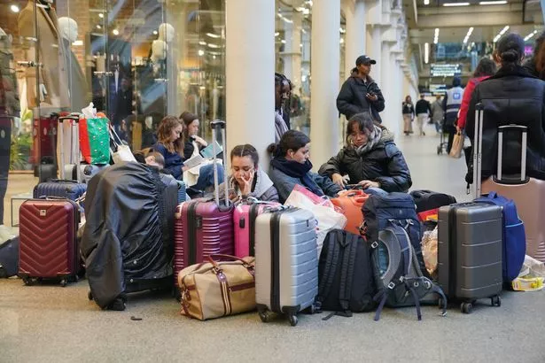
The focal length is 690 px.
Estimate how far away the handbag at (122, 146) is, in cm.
696.9
